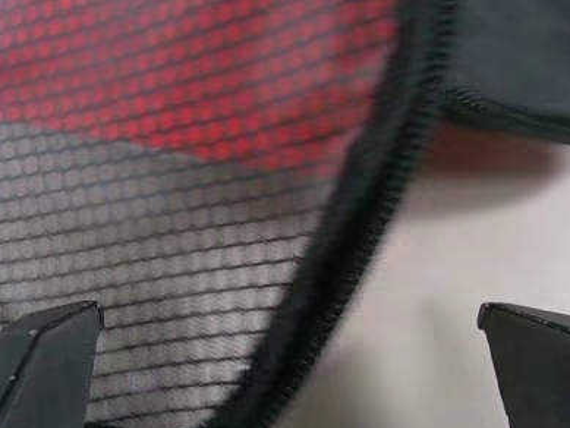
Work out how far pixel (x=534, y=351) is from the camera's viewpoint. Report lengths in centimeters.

Maybe 9.0 cm.

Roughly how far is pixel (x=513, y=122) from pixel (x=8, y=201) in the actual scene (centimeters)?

The distance is about 11.5 cm.

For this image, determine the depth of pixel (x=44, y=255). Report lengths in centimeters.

It's 12.3 cm away.

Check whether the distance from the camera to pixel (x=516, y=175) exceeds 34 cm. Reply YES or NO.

NO

